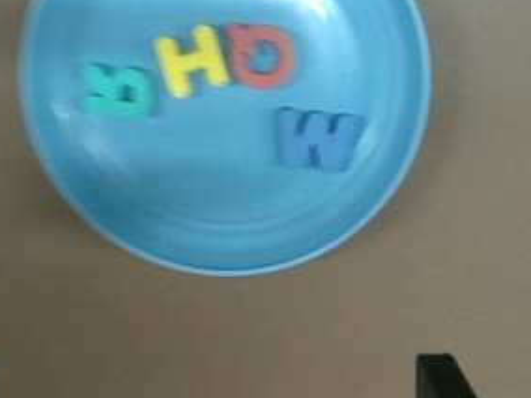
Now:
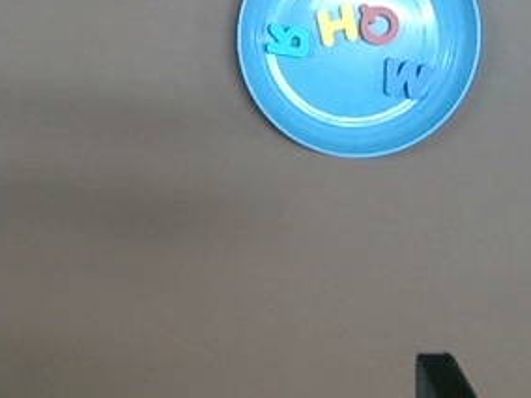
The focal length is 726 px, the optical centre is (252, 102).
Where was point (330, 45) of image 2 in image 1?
[184, 96]
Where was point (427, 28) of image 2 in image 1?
[343, 55]
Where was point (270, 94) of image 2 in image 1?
[98, 188]
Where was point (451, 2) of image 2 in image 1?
[379, 9]
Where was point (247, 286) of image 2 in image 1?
out of view
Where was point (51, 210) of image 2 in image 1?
out of view
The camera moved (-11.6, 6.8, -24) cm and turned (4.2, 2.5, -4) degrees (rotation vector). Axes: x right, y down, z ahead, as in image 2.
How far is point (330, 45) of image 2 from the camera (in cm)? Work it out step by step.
In image 1: (184, 96)
Lens distortion: small
Without the rotation = (184, 96) rotated by (-4.2, -2.5, 4) degrees = (150, 143)
Parallax in x = 150 - 330 = -180 px
Pixels from centre = 150 - 252 = -102 px
Depth = (focal length * move right - pixels from centre * move ahead) / parallax = (726 * (-11.6) - (-102) * (-24)) / (-180) = (-8421.6 - 2448) / (-180) = -10869.6 / (-180) = 60.4 cm
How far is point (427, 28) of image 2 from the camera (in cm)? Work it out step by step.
In image 1: (343, 55)
Lens distortion: small
Without the rotation = (343, 55) rotated by (-4.2, -2.5, 4) degrees = (312, 114)
Parallax in x = 312 - 427 = -115 px
Pixels from centre = 312 - 252 = 60 px
Depth = (focal length * move right - pixels from centre * move ahead) / parallax = (726 * (-11.6) - 60 * (-24)) / (-115) = (-8421.6 - (-1440)) / (-115) = -6981.6 / (-115) = 60.7 cm
